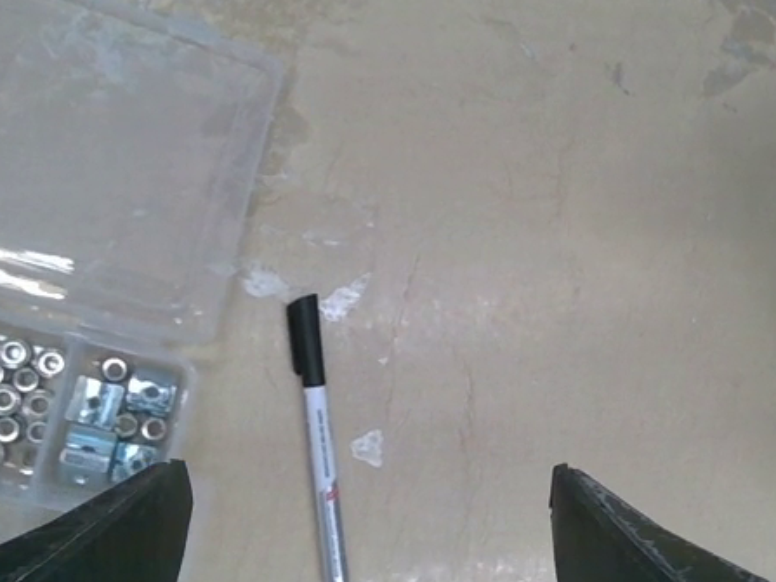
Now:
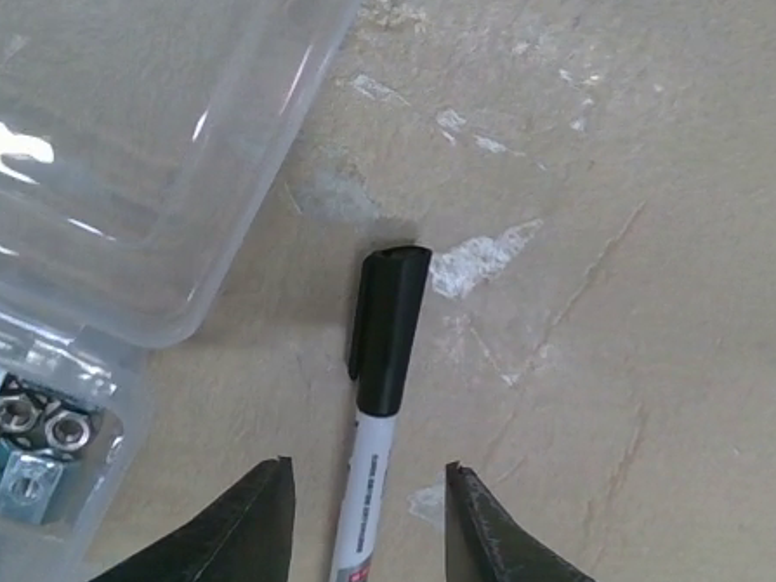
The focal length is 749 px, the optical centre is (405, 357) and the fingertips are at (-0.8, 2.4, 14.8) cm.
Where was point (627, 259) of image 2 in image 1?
[421, 283]
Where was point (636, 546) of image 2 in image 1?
[501, 457]
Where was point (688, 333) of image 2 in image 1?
[472, 316]
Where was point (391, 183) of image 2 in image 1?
[290, 270]
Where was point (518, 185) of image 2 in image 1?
[352, 258]
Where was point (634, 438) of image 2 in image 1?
[468, 384]
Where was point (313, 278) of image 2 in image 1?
[263, 326]
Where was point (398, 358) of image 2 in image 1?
[315, 352]
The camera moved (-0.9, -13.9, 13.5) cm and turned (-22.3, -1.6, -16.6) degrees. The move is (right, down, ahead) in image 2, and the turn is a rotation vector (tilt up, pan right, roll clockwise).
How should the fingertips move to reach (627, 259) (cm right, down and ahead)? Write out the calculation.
In image 1: (421, 283)
Lens distortion: small
Corrected for the turn = (421, 283) rotated by (22.3, 1.6, 16.6) degrees = (514, -24)
Disparity in y = -24 - 259 = -283 px
Pixels from centre = -24 - 357 = -381 px
Depth = (focal length · move down - pixels from centre · move ahead) / disparity = (749 · (-13.9) - (-381) · 13.5) / (-283) = (-10411.1 - (-5143.5)) / (-283) = -5267.6 / (-283) = 18.6 cm
Right of the camera = (x - centre x) · depth / focal length = (627 - 405) · 18.6 / 749 = 5.5 cm
Down from the camera = (y - centre y) · depth / focal length = (259 - 357) · 18.6 / 749 = -2.4 cm
From the fingertips = (right, down, depth) - fingertips = (5.5, -2.4, 18.6) - (-0.8, 2.4, 14.8) = (6.3, -4.8, 3.8) cm
Between the fingers? no
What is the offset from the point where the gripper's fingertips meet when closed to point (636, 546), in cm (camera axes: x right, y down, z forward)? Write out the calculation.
In image 1: (501, 457)
Lens distortion: small
Corrected for the turn = (501, 457) rotated by (22.3, 1.6, 16.6) degrees = (534, 192)
Disparity in y = 192 - 546 = -354 px
Pixels from centre = 192 - 357 = -165 px
Depth = (focal length · move down - pixels from centre · move ahead) / disparity = (749 · (-13.9) - (-165) · 13.5) / (-354) = (-10411.1 - (-2227.5)) / (-354) = -8183.6 / (-354) = 23.1 cm
Right of the camera = (x - centre x) · depth / focal length = (636 - 405) · 23.1 / 749 = 7.1 cm
Down from the camera = (y - centre y) · depth / focal length = (546 - 357) · 23.1 / 749 = 5.8 cm
From the fingertips = (right, down, depth) - fingertips = (7.1, 5.8, 23.1) - (-0.8, 2.4, 14.8) = (7.9, 3.4, 8.3) cm
Between the fingers? no
